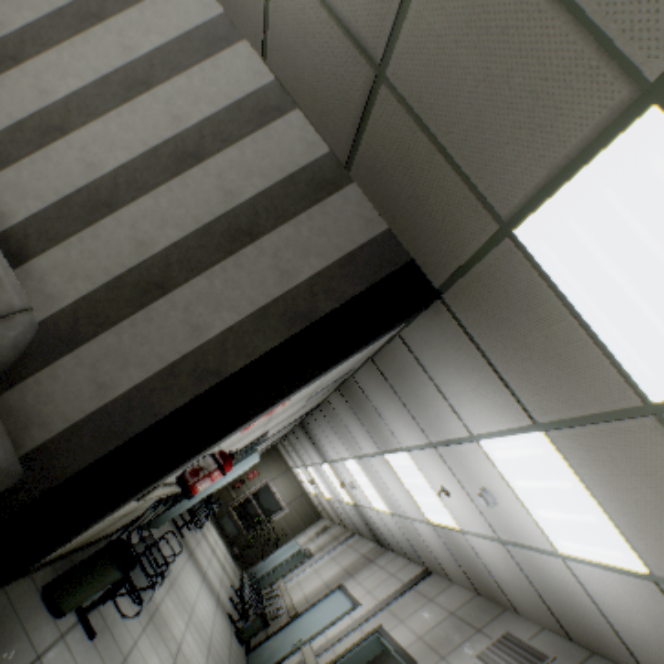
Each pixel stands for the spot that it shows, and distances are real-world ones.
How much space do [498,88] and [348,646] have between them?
7.93m

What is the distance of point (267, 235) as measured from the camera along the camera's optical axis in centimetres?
378

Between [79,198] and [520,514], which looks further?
[520,514]

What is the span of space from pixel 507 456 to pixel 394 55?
2.82 meters

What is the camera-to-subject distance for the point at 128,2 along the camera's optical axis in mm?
4039

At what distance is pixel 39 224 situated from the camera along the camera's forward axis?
3552 millimetres

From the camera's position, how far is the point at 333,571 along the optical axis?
12686 mm

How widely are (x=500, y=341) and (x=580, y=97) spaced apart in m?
1.64

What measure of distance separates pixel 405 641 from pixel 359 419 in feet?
8.93

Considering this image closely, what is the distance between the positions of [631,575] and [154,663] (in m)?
4.21

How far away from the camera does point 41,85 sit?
149 inches

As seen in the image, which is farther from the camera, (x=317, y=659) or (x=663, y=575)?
(x=317, y=659)

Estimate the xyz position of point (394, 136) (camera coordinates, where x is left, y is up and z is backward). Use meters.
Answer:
(-0.31, 1.06, -3.22)

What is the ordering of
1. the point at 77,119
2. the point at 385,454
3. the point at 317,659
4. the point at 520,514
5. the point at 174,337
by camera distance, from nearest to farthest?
1. the point at 174,337
2. the point at 77,119
3. the point at 520,514
4. the point at 385,454
5. the point at 317,659

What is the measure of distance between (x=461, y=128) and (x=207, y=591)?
10.2m

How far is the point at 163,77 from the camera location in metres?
3.93

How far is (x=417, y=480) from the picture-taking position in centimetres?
683

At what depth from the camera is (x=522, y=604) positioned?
20.0 feet

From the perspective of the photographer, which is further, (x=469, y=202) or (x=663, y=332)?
(x=469, y=202)

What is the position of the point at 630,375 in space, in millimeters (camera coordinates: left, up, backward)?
(-1276, -190, -2802)

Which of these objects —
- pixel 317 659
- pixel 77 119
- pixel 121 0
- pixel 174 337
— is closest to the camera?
pixel 174 337

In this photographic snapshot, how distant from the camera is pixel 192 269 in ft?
11.9

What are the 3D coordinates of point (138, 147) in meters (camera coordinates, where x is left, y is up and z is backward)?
(1.32, 1.25, -3.78)
